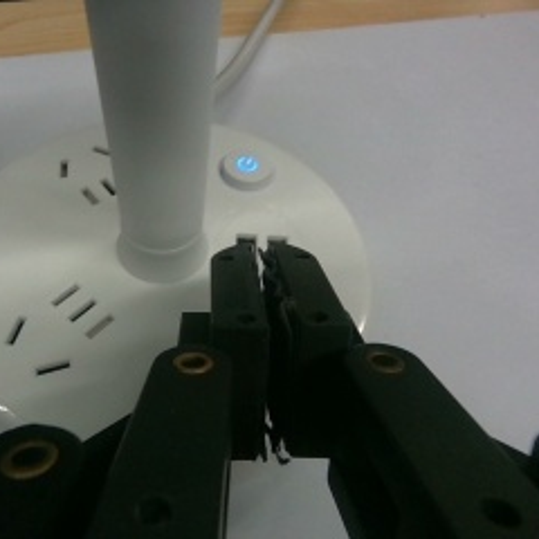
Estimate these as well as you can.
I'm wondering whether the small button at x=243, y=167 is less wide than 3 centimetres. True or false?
True.
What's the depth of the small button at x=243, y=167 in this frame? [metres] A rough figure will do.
0.15 metres.
